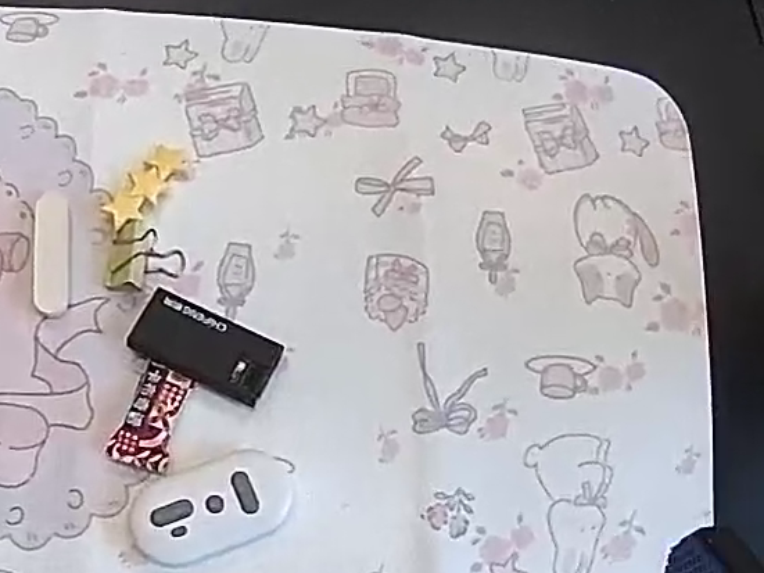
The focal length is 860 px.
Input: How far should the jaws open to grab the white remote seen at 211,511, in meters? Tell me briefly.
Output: The white remote seen at 211,511 is roughly 0.041 meters across.
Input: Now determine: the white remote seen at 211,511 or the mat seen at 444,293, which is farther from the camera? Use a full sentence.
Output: Looking at the white remote seen at 211,511 and the mat seen at 444,293, the one further back is the mat.
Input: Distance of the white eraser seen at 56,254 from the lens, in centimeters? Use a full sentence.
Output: The white eraser seen at 56,254 lies at roughly 41.1 centimeters from the camera.
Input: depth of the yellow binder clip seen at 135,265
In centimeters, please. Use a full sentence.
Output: From the lens, the yellow binder clip seen at 135,265 is about 41.0 centimeters away.
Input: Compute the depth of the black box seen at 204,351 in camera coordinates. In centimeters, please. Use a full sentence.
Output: The camera sees the black box seen at 204,351 at a depth of 39.5 centimeters.
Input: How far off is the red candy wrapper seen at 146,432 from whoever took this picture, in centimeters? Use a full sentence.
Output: The red candy wrapper seen at 146,432 appears at a camera distance of 38.0 centimeters.
